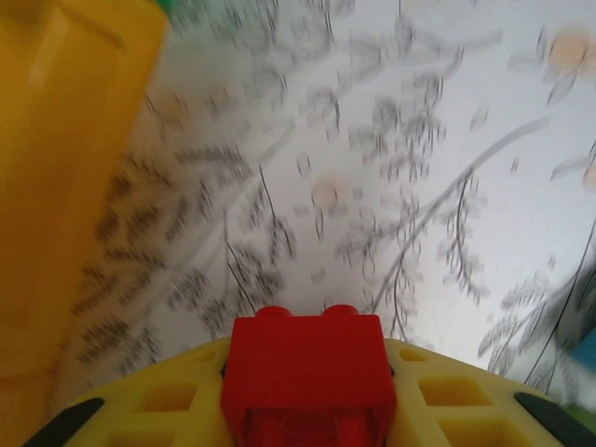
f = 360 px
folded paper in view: No
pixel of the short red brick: column 304, row 369
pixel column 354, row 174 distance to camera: 13 centimeters
